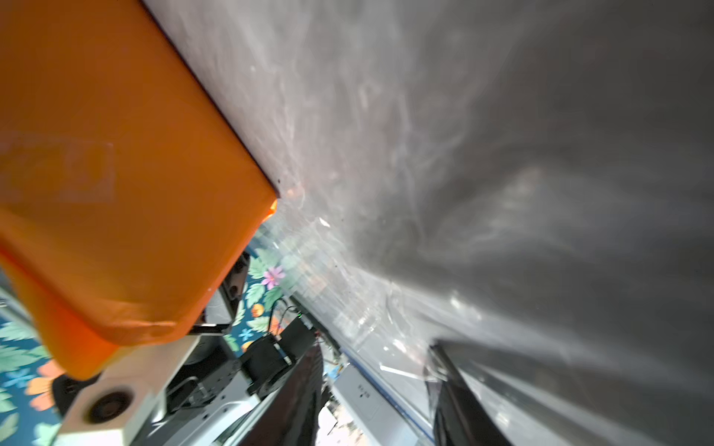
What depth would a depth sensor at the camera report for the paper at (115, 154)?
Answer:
About 7.9 centimeters.
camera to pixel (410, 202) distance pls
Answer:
About 4.7 centimeters.
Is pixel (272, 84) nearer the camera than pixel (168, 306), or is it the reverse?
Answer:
Closer: pixel (272, 84)
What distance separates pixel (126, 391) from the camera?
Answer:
Pixel (126, 391) sits about 15.9 centimeters away.
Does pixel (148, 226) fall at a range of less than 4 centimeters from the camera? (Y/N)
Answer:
N
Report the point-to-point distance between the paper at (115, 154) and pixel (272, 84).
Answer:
approx 6.7 centimeters
